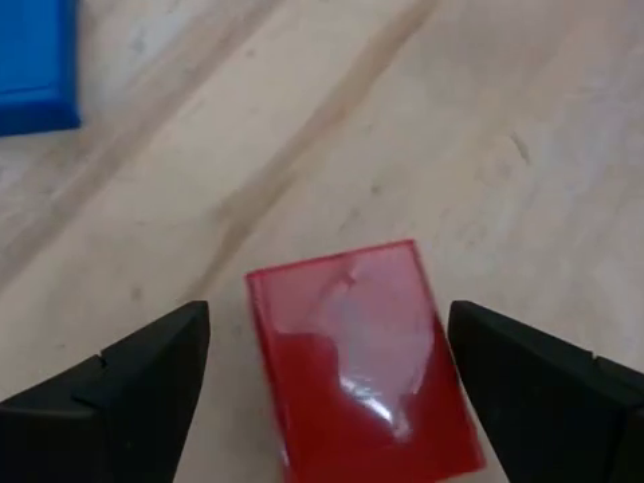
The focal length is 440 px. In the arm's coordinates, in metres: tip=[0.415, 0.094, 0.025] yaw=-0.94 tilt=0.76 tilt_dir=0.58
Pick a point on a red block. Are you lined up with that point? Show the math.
Red block: at (364, 354)
Spot straight below the gripper: (328, 321)
Gap right in the image ≈ 0.007 m
Gap up in the image ≈ -0.009 m
Image right, in the arm's axes = (cos(yaw), sin(yaw)) = (cos(-0.94), sin(-0.94)) = (0.590, -0.808)
Image up, in the arm's axes = (-sin(yaw), cos(yaw)) = (0.808, 0.590)
Move = gap right × image right + gap up × image up = 0.007 × (0.590, -0.808) + (-0.009) × (0.808, 0.590) = (-0.003, -0.011) m
Target = tip + move = (0.415, 0.094) + (-0.003, -0.011) = (0.412, 0.083) m
Distance to move = √((-0.003)² + (-0.011)²) = 0.011 m
Lined up (within 0.02 m)? 0.011 < 0.02, so yes
